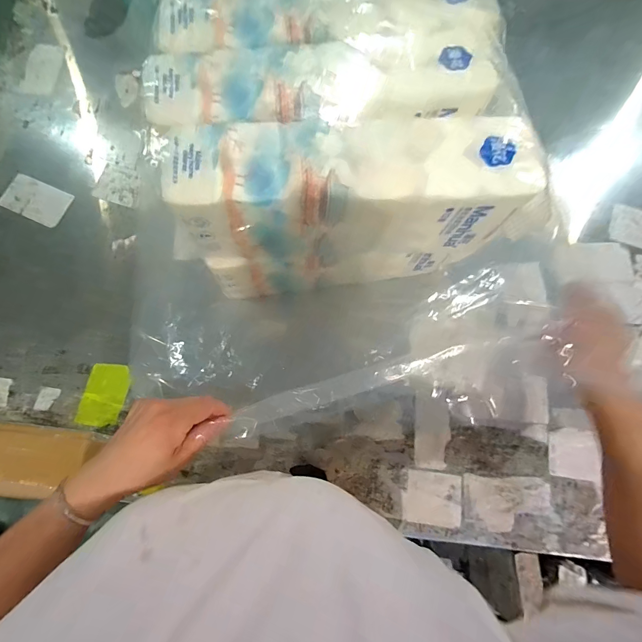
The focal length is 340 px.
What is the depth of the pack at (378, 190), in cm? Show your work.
Edge pixels: (163, 192), (548, 185)
True size ≈ 45.2 cm
Apparent size = √((548 − 163)² + (192 − 185)²) = 385 px
Distance from the camera = focal length × true size ÷ apparent size = 340 × 45.2 ÷ 385 = 39.9 cm
